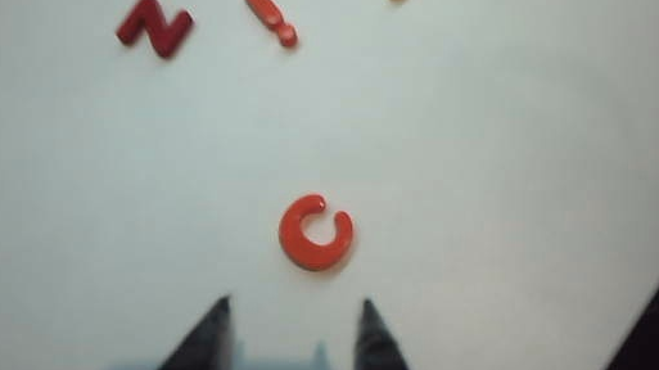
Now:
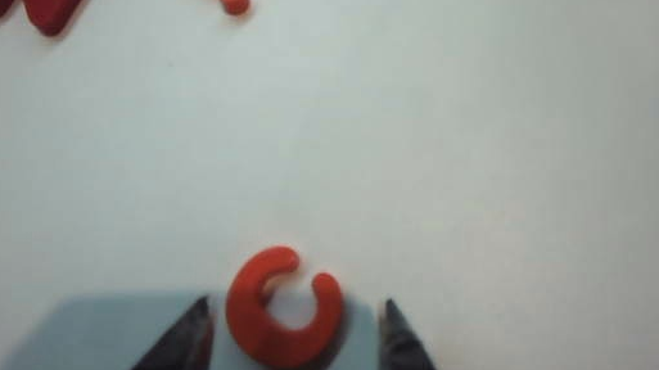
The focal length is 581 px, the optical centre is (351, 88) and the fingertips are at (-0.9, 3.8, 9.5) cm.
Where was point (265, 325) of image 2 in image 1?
[302, 241]
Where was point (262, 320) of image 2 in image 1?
[301, 238]
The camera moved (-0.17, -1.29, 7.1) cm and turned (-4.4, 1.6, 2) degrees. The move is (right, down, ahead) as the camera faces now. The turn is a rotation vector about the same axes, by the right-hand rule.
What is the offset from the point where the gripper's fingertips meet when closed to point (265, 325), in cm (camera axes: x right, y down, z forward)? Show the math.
In image 1: (302, 241)
Lens distortion: small
Corrected for the turn = (302, 241) rotated by (4.4, -1.6, -2) degrees = (291, 196)
Disparity in y = 196 - 325 = -129 px
Pixels from centre = 196 - 88 = 108 px
Depth = (focal length × move down - pixels from centre × move ahead) / disparity = (581 × (-1.29) - 108 × 7.1) / (-129) = (-749.49 - 766.8) / (-129) = -1516.29 / (-129) = 11.8 cm
Right of the camera = (x - centre x) × depth / focal length = (265 - 351) × 11.8 / 581 = -1.7 cm
Down from the camera = (y - centre y) × depth / focal length = (325 - 88) × 11.8 / 581 = 4.8 cm
Offset = (right, down, depth) - fingertips = (-1.7, 4.8, 11.8) - (-0.9, 3.8, 9.5) = (-0.8, 1.0, 2.3) cm
Between the fingers? no
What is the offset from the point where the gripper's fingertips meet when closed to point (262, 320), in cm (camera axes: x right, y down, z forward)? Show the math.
In image 1: (301, 238)
Lens distortion: small
Corrected for the turn = (301, 238) rotated by (4.4, -1.6, -2) degrees = (290, 193)
Disparity in y = 193 - 320 = -127 px
Pixels from centre = 193 - 88 = 105 px
Depth = (focal length × move down - pixels from centre × move ahead) / disparity = (581 × (-1.29) - 105 × 7.1) / (-127) = (-749.49 - 745.5) / (-127) = -1494.99 / (-127) = 11.8 cm
Right of the camera = (x - centre x) × depth / focal length = (262 - 351) × 11.8 / 581 = -1.8 cm
Down from the camera = (y - centre y) × depth / focal length = (320 - 88) × 11.8 / 581 = 4.7 cm
Offset = (right, down, depth) - fingertips = (-1.8, 4.7, 11.8) - (-0.9, 3.8, 9.5) = (-0.9, 0.9, 2.3) cm
Between the fingers? no
